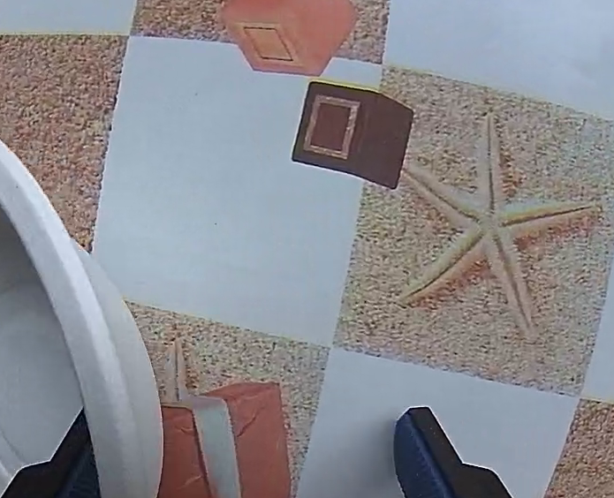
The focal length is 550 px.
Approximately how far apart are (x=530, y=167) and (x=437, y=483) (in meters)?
0.070

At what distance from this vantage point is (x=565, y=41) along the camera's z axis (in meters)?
0.112

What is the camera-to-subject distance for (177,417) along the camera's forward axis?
0.421ft

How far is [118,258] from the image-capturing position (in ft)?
0.418

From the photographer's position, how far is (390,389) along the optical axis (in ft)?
0.400

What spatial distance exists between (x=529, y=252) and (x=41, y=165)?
0.121 metres

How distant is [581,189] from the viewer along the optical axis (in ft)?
0.375

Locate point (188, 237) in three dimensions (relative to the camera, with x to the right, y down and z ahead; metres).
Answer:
(-0.027, -0.003, 0.125)

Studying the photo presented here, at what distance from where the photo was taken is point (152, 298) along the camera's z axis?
12.7cm

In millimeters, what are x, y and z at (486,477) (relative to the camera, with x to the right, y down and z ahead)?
(33, 41, 90)

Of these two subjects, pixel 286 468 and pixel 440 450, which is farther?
pixel 286 468

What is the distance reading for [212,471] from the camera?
128 mm

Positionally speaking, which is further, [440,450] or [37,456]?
[37,456]

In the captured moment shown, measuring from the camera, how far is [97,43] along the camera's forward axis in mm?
124

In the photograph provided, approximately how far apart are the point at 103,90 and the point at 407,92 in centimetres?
7.3

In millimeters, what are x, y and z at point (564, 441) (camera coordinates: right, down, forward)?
(64, 46, 118)

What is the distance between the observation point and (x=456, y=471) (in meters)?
0.091

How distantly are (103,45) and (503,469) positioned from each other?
0.471ft

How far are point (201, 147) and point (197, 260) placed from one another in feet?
0.087

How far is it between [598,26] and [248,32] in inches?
3.33
